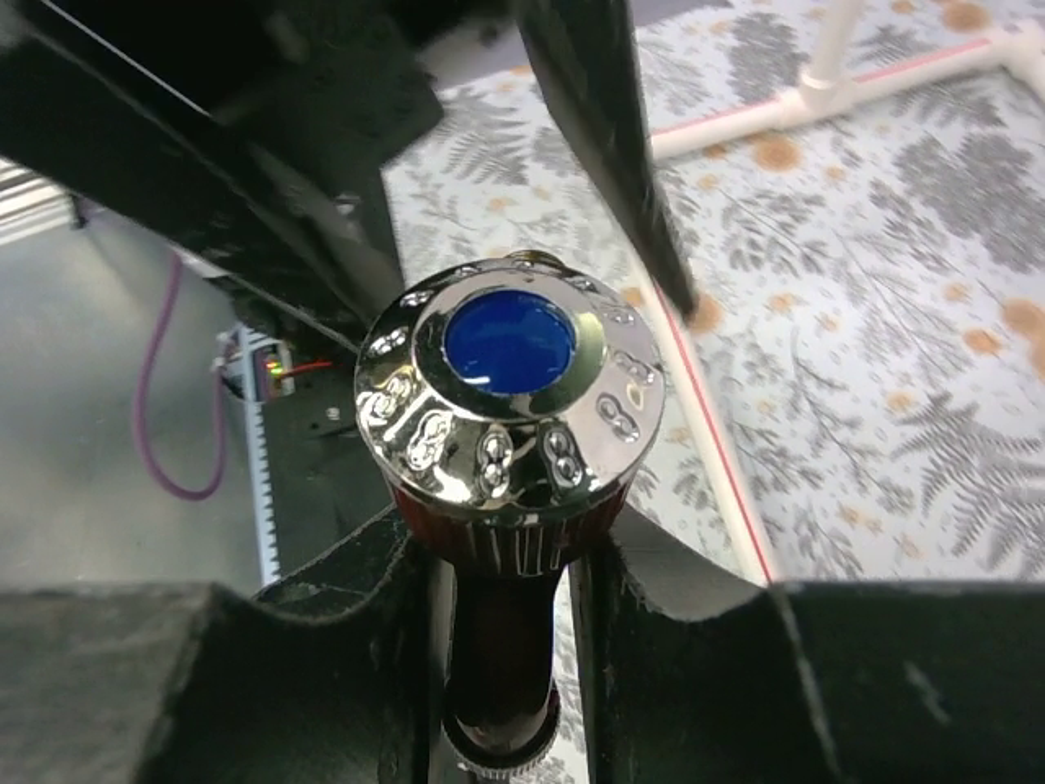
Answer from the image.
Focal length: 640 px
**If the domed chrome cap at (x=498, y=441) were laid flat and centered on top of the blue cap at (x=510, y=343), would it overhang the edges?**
Yes.

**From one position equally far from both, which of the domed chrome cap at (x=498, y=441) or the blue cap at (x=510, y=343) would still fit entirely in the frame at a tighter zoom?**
The blue cap.

